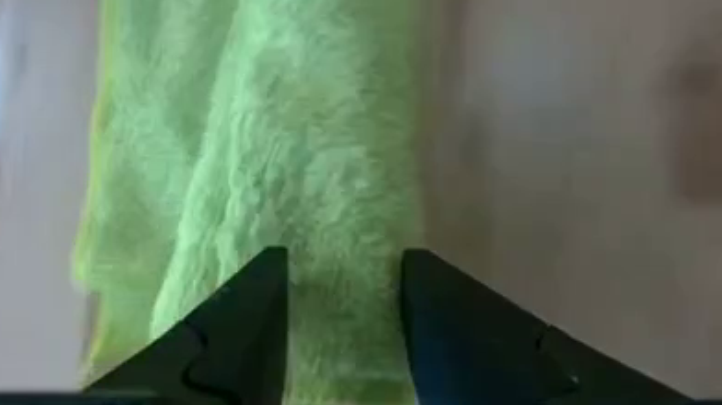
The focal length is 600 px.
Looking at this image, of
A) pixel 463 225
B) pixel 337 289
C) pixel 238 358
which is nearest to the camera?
pixel 238 358

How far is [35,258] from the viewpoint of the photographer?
0.168m

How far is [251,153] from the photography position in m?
0.121

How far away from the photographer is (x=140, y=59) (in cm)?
15.7

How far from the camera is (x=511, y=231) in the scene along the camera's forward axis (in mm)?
144

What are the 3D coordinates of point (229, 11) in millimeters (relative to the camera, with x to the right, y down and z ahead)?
(-35, -50, 152)

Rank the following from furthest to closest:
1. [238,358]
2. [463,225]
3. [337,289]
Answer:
[463,225] > [337,289] > [238,358]

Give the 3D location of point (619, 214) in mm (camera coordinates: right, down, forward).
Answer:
(58, 3, 140)

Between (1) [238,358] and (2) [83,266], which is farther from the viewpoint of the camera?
(2) [83,266]

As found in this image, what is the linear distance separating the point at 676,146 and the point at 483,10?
0.054 metres

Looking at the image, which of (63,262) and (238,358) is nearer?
(238,358)

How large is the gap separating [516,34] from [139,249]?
111 mm

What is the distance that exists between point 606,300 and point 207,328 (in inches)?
3.90

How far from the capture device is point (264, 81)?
0.406 feet

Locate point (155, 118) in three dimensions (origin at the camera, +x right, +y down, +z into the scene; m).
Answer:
(-0.055, -0.022, 0.154)

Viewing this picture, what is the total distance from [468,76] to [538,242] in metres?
0.043

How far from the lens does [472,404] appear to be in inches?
3.06

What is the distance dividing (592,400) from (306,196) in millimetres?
69

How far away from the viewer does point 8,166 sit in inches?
6.80

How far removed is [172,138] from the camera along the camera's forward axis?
0.152 metres

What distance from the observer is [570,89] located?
144 mm

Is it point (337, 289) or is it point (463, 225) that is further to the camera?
point (463, 225)

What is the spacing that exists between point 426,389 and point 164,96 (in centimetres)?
10.3
